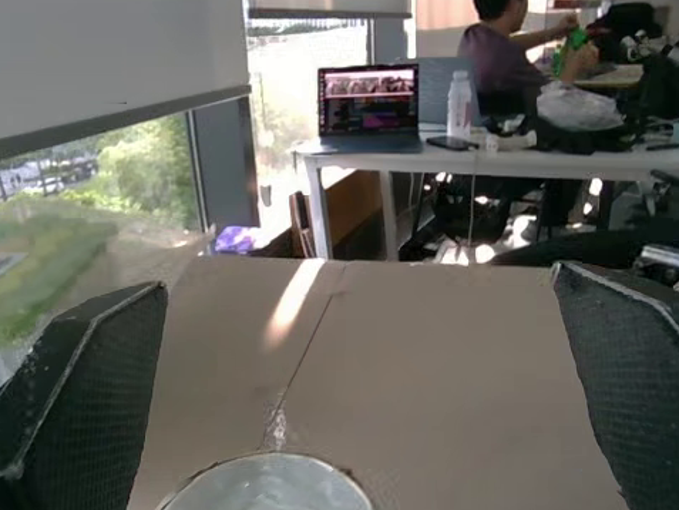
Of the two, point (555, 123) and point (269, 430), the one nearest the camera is point (269, 430).
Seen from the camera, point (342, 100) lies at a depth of 5 feet.
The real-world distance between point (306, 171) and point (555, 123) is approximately 2 feet.
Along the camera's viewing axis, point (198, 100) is 4 feet out.
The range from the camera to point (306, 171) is 5 feet.
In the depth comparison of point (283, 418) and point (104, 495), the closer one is point (104, 495).
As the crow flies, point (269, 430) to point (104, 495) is 1 foot.
